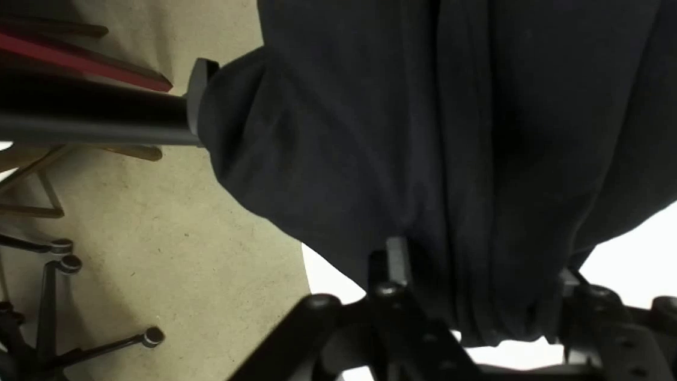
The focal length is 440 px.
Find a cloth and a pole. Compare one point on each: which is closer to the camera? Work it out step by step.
Cloth: pixel (476, 150), depth: about 12.9 cm
Pole: pixel (98, 115), depth: about 19.2 cm
Depths: 12.9 < 19.2
Closer: cloth
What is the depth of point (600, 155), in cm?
13.0
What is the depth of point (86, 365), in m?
1.572
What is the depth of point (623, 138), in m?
0.143
